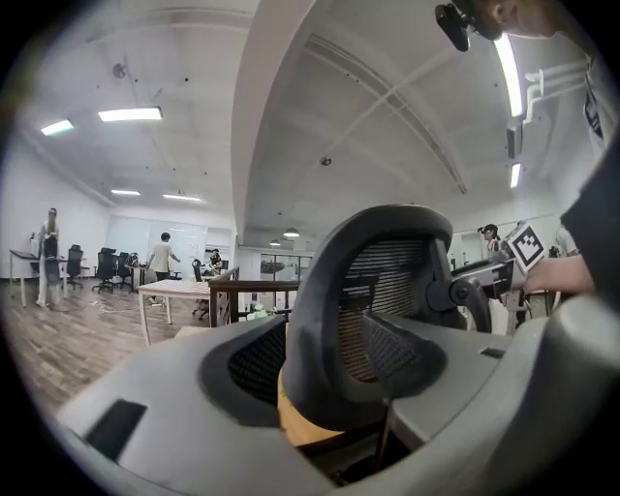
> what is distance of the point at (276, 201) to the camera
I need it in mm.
4902 mm
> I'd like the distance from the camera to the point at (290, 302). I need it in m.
7.273 m
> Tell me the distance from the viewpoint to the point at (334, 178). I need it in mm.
3837 mm
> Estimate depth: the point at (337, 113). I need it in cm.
198.7 cm
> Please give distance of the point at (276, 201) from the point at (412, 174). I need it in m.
4.344 m
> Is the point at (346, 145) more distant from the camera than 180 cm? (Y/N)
Y
